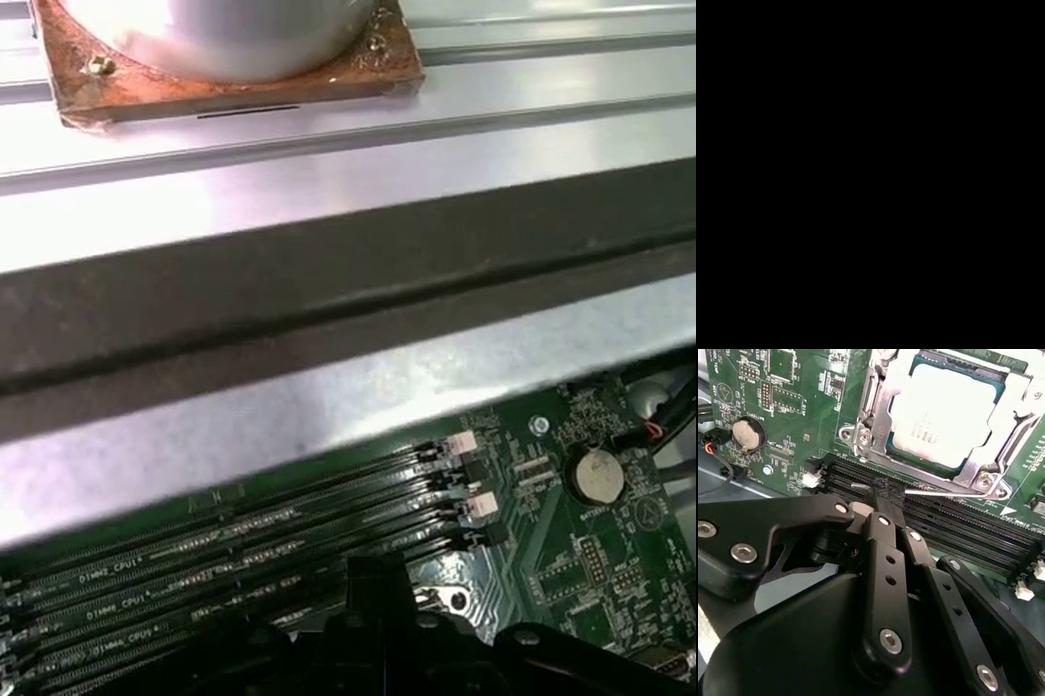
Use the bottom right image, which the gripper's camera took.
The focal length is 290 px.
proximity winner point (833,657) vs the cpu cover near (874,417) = point (833,657)
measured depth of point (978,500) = 16.9 cm
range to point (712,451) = 18.2 cm
